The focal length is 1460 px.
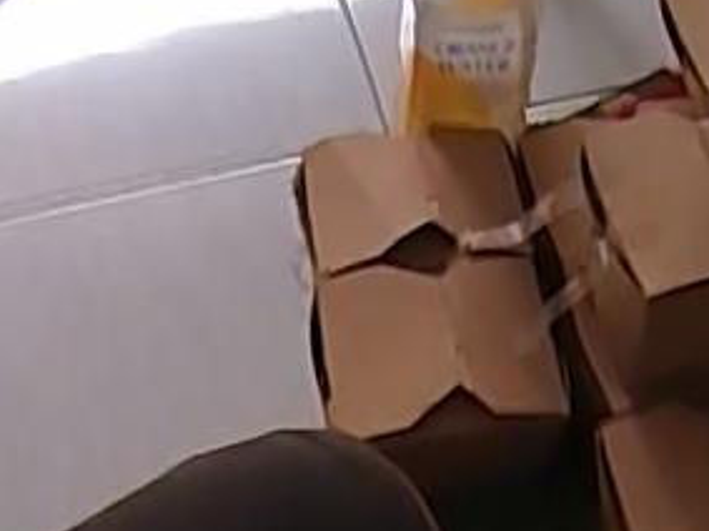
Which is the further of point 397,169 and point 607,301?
point 397,169

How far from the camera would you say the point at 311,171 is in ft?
2.264

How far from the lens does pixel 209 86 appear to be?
6.562 ft

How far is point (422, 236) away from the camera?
64.6 centimetres

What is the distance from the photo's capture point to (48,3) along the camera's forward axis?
6.115 ft

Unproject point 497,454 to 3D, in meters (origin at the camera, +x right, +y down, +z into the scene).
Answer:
(0.060, 0.080, 0.615)

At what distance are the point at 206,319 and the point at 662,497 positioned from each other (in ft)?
2.913

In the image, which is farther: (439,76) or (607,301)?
(439,76)

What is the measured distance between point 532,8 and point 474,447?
8.28 inches

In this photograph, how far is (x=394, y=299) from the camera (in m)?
0.636

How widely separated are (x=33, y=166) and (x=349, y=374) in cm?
145.7

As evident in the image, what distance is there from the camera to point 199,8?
197.4 cm

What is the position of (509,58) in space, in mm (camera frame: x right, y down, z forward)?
(72, -95, 667)

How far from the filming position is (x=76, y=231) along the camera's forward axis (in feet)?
4.467

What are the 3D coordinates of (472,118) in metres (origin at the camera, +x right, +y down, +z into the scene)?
(0.056, -0.070, 0.691)

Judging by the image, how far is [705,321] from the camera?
54.5 centimetres

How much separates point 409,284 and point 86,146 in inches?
57.09

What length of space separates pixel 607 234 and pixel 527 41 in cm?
14.6

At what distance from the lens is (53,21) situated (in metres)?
1.956

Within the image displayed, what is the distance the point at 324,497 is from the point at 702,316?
15.6 centimetres
